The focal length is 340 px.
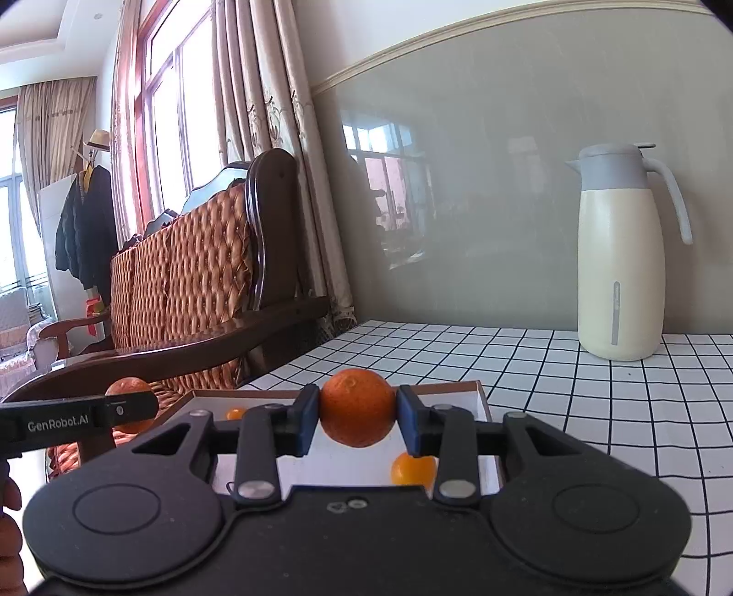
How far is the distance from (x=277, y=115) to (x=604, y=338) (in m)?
0.769

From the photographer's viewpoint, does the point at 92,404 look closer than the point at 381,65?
Yes

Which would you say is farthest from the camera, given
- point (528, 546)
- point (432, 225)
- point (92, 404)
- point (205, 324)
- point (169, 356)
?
point (205, 324)

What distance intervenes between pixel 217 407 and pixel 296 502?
1.186 ft

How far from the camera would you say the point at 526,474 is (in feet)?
0.188

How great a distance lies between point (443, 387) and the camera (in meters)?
0.309

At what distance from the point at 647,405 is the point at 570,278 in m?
0.278

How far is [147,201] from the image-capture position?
1.627 meters

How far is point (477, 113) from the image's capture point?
492 mm

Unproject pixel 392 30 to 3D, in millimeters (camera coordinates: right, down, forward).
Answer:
(69, -588, 536)

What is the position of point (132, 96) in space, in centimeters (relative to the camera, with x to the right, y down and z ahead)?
(-138.5, -130.6, 142.5)

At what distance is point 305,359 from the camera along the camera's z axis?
0.558 m

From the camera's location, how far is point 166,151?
1.447 meters

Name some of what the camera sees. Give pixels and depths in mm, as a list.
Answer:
- checked table [573,390]: 319 mm
- small orange fruit [413,469]: 228 mm
- jug [616,257]: 316 mm

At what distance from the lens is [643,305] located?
12.10 inches

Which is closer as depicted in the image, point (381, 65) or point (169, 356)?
point (169, 356)

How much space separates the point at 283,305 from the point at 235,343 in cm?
14.3

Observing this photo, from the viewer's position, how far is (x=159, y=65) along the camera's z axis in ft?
4.358
